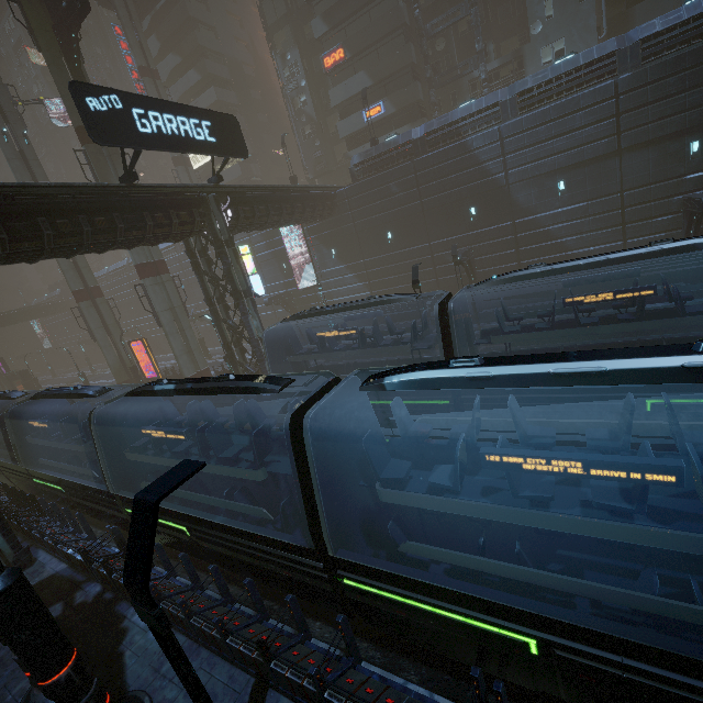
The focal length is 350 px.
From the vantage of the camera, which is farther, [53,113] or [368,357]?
[53,113]

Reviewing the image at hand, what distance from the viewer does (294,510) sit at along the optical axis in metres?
8.20

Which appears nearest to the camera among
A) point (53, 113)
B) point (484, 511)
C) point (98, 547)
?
point (484, 511)

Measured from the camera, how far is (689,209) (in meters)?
18.8

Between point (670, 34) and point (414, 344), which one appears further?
point (670, 34)

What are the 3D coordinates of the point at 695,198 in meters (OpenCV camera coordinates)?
(17.33, -7.71, 17.69)

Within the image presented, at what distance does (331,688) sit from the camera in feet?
17.9

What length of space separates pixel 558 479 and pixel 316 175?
43.3m

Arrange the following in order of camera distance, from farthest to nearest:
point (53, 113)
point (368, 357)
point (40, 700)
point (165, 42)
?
point (53, 113) > point (165, 42) > point (368, 357) > point (40, 700)

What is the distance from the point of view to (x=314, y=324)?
36062mm

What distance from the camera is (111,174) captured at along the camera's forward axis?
2417cm

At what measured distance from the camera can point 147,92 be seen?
3825cm

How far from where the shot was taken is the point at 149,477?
35.6 ft

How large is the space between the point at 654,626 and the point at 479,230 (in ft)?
80.7

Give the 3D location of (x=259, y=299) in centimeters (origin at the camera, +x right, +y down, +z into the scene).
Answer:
(-995, -566, 3812)

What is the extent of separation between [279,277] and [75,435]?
25.7 m

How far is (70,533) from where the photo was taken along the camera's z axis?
1277cm

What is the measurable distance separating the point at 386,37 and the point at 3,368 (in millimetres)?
63202

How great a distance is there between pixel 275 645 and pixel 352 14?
1775 inches

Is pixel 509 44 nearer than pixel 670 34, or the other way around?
pixel 670 34

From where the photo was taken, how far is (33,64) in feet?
192

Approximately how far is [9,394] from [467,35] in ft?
145

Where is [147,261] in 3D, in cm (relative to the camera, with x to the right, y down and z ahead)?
(-1492, -655, 2573)
